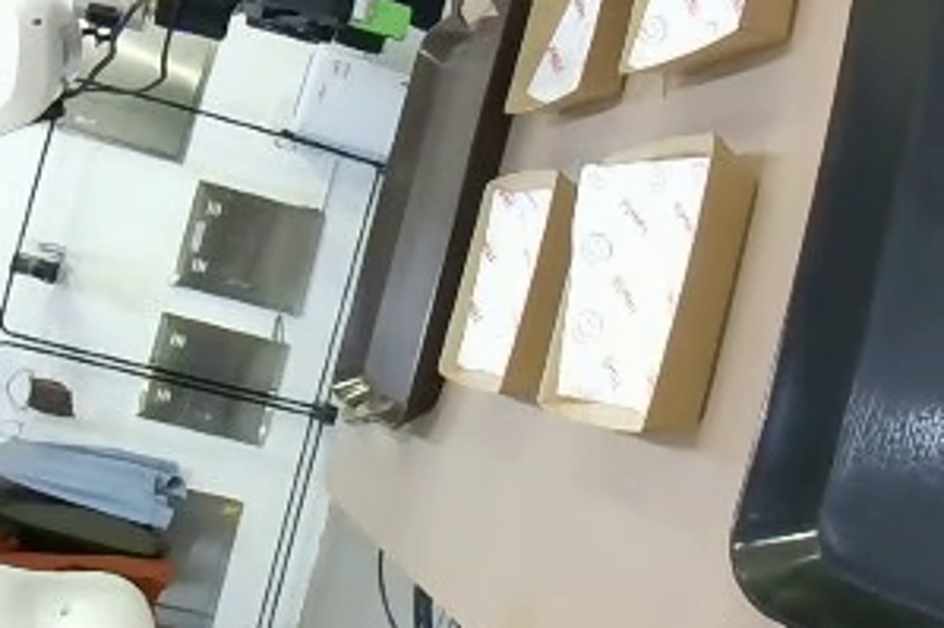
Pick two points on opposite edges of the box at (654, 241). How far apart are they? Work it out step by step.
Physical size ~ 14.7 cm
Endpoints: (611, 428), (678, 139)
Apparent size = sqrt((678 - 611)**2 + (428 - 139)**2) = 297 px
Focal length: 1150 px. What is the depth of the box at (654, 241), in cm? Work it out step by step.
Depth = focal length * physical size / apparent size = 1150 * 14.7 / 297 = 56.9 cm
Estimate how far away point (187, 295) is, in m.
4.15
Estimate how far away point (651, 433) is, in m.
0.55
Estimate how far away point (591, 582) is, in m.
0.57
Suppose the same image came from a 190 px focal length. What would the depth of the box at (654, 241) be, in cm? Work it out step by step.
Depth = focal length * physical size / apparent size = 190 * 14.7 / 297 = 9.4 cm
